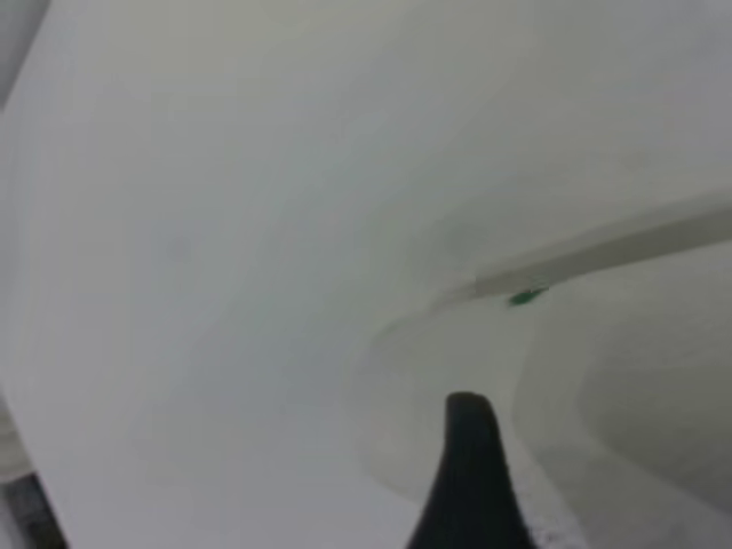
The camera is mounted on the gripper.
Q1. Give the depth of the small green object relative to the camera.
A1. 9.1 inches.

